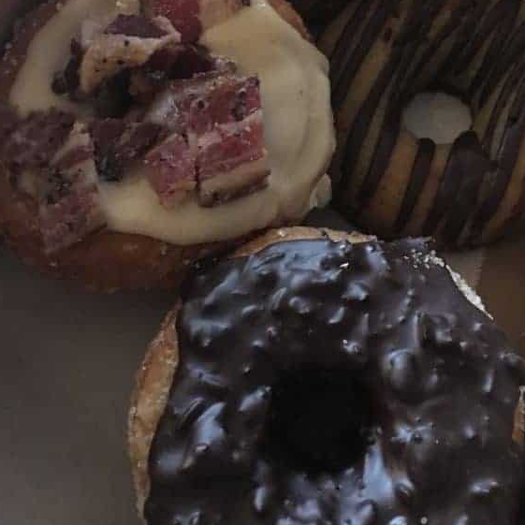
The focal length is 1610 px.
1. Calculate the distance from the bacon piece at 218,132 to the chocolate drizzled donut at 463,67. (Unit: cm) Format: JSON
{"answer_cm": 9.8}
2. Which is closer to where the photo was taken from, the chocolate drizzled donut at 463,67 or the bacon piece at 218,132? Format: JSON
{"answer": "bacon piece"}
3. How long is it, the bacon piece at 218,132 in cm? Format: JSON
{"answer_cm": 3.3}
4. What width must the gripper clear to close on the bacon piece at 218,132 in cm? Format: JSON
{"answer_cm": 2.1}
